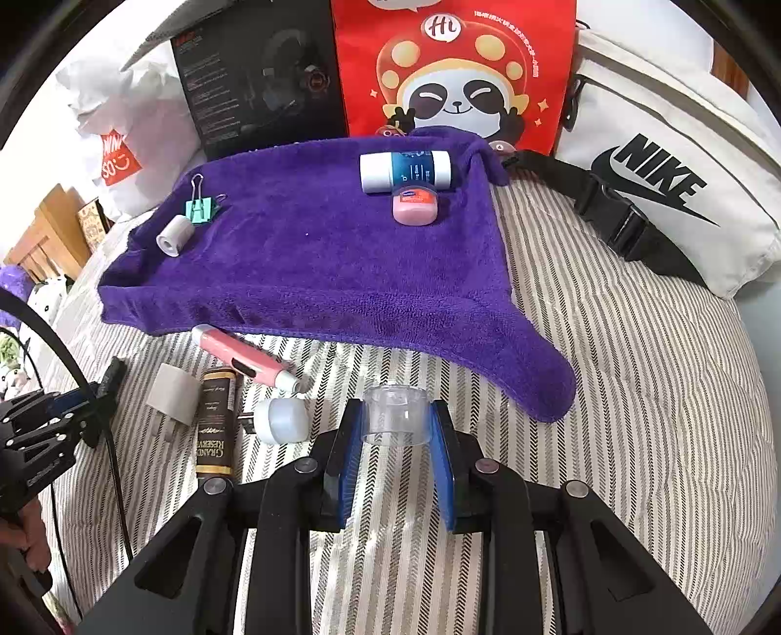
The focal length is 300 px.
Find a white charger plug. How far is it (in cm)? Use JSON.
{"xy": [172, 391], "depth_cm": 13.2}
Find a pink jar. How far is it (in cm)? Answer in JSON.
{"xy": [415, 208], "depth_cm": 20.5}
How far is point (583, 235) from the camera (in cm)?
22.1
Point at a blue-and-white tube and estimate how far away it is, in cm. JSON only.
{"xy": [405, 171], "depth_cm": 22.1}
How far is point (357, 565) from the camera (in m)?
0.107
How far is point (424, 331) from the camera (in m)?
0.146
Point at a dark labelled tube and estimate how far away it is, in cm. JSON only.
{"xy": [215, 430], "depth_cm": 13.5}
